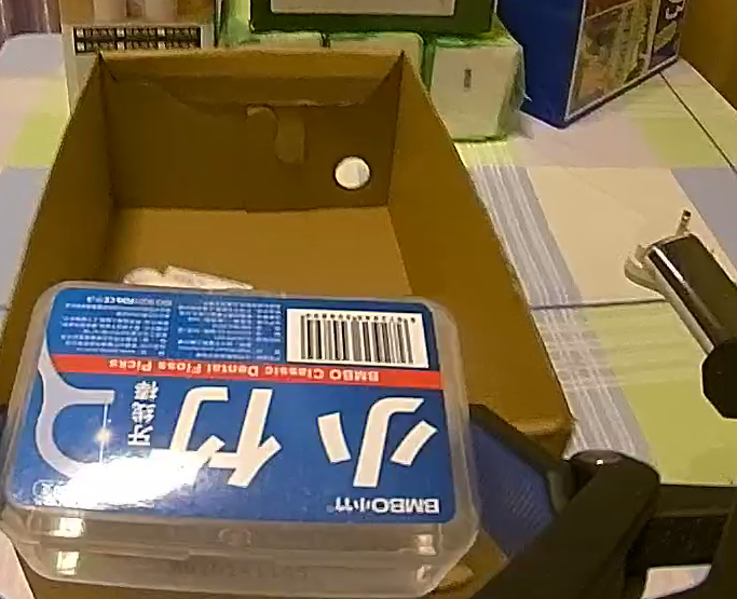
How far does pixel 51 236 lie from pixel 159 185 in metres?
0.20

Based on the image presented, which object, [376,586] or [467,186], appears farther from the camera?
[467,186]

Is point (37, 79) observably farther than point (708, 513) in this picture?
Yes

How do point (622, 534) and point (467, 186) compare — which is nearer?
point (622, 534)

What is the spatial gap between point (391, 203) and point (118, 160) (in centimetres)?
20.2

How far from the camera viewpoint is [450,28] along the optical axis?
642mm

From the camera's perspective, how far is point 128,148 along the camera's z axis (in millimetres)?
548

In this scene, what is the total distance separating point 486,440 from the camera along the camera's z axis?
136 mm

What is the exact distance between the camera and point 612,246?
1.989 feet

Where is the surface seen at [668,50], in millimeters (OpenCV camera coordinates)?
(358, -278, 862)

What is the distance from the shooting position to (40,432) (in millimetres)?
127

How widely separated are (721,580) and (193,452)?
0.09m

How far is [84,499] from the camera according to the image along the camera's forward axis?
0.397 feet

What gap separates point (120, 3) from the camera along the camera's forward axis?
0.61m

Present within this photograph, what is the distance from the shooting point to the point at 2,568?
331 millimetres

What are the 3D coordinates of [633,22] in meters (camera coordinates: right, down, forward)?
(0.278, -0.272, 0.756)

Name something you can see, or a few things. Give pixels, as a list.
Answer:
- clear floss-pick box [234, 421]

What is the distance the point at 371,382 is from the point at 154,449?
40 millimetres
